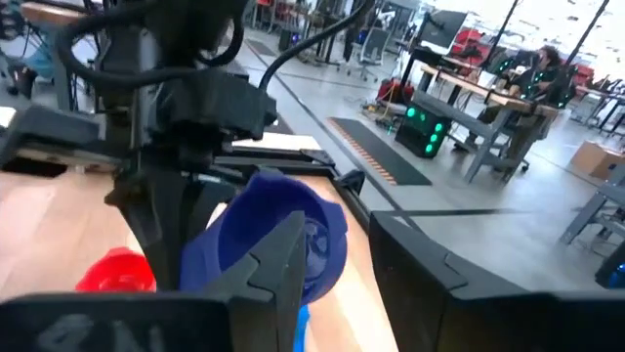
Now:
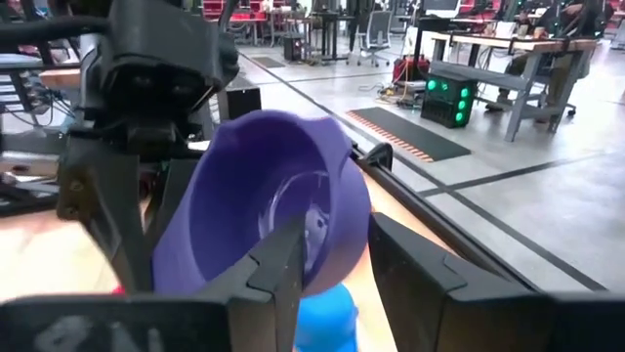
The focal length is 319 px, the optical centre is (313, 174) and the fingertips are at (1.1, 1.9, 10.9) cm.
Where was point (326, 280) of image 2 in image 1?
[319, 291]
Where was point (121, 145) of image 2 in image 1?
[168, 159]
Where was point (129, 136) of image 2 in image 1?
[180, 157]
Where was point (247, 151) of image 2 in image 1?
[269, 194]
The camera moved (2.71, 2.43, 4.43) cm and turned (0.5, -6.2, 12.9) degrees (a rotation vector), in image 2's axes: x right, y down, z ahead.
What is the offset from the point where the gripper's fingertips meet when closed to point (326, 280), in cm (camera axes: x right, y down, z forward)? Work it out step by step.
Match in image 1: (319, 291)
Lens distortion: small
Corrected for the turn = (319, 291) rotated by (-0.5, 6.2, -12.9) degrees = (380, 287)
Disparity in x = 380 − 326 = 54 px
Pixels from centre = 380 − 313 = 67 px
Depth = (focal length × move right − pixels from centre × move ahead) ÷ disparity = (319 × 2.71 − 67 × 4.43) ÷ 54 = (864.49 − 296.81) ÷ 54 = 567.68 ÷ 54 = 10.5 cm
Right of the camera = (x − centre x) × depth ÷ focal length = (326 − 313) × 10.5 ÷ 319 = 0.4 cm
Down from the camera = (y − centre y) × depth ÷ focal length = (280 − 174) × 10.5 ÷ 319 = 3.5 cm
Offset = (right, down, depth) − fingertips = (0.4, 3.5, 10.5) − (1.1, 1.9, 10.9) = (-0.7, 1.6, -0.4) cm
Is that point where the fingertips would close? maybe
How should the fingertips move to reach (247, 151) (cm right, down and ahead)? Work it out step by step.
Match in image 1: (269, 194)
Lens distortion: small
Corrected for the turn = (269, 194) rotated by (-0.5, 6.2, -12.9) degrees = (309, 202)
Disparity in x = 309 − 247 = 62 px
Pixels from centre = 309 − 313 = -4 px
Depth = (focal length × move right − pixels from centre × move ahead) ÷ disparity = (319 × 2.71 − (-4) × 4.43) ÷ 62 = (864.49 − (-17.72)) ÷ 62 = 882.21 ÷ 62 = 14.2 cm
Right of the camera = (x − centre x) × depth ÷ focal length = (247 − 313) × 14.2 ÷ 319 = -2.9 cm
Down from the camera = (y − centre y) × depth ÷ focal length = (151 − 174) × 14.2 ÷ 319 = -1.0 cm
Offset = (right, down, depth) − fingertips = (-2.9, -1.0, 14.2) − (1.1, 1.9, 10.9) = (-4.0, -2.9, 3.3) cm
Is that point where the fingertips would close? no
